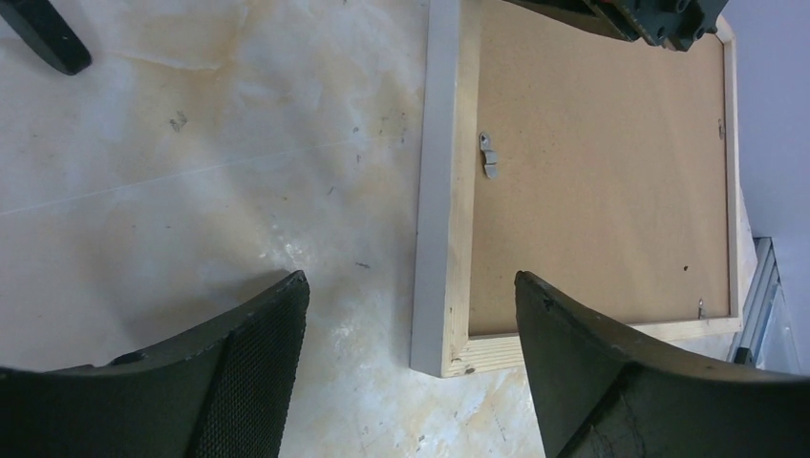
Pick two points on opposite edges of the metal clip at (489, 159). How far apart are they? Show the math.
True span ≈ 2.3 cm
Edges: (484, 132), (494, 178)
Span in the image = √((494 - 484)² + (178 - 132)²) = 47 px
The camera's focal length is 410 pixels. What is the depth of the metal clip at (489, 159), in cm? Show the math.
Distance from the camera = focal length · true span / span in the image = 410 · 2.3 / 47 = 20.1 cm
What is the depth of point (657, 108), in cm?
35.8
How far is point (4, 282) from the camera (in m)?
0.105
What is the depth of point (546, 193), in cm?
24.1
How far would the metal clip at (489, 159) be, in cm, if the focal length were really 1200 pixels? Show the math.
Distance from the camera = focal length · true span / span in the image = 1200 · 2.3 / 47 = 58.7 cm
